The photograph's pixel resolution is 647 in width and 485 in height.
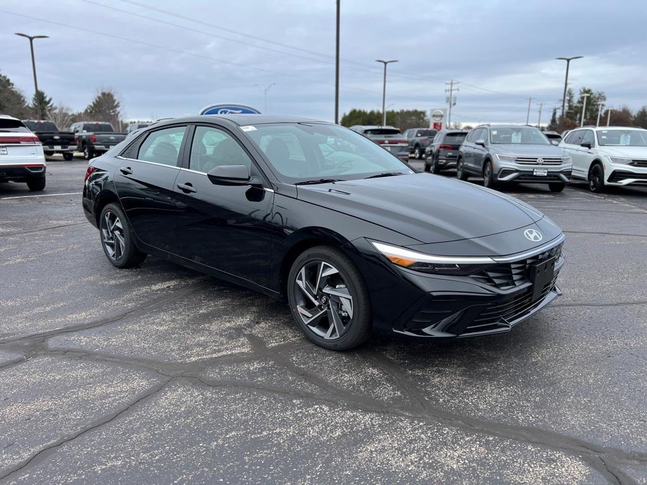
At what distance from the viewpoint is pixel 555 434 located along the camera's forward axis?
271 centimetres

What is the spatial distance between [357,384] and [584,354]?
162 cm

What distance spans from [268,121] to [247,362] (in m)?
2.17

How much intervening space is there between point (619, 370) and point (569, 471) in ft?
4.10

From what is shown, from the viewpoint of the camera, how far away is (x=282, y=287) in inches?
153

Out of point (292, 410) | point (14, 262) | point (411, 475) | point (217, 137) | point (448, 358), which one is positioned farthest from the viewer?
point (14, 262)

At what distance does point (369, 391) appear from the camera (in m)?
3.14

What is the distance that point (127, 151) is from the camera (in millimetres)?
5566

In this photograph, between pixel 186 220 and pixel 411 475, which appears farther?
pixel 186 220

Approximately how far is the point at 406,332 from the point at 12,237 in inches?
252

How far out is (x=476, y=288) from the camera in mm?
3086

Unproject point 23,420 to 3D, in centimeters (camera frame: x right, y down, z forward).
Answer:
(-162, 96, 286)

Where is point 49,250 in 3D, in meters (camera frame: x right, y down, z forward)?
(-3.43, 0.10, 6.64)

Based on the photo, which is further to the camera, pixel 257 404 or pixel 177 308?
pixel 177 308

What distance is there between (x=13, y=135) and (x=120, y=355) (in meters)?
9.38

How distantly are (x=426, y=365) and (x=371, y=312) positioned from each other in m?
0.54

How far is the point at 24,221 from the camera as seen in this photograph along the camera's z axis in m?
8.59

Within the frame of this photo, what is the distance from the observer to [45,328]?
4.11 meters

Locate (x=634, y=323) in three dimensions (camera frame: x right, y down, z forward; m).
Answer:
(2.44, 0.63, 4.17)

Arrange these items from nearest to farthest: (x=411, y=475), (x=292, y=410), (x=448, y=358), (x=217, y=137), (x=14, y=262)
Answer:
1. (x=411, y=475)
2. (x=292, y=410)
3. (x=448, y=358)
4. (x=217, y=137)
5. (x=14, y=262)

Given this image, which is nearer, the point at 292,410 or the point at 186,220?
the point at 292,410

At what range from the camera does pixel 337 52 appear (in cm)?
2636

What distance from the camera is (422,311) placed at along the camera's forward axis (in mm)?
3135
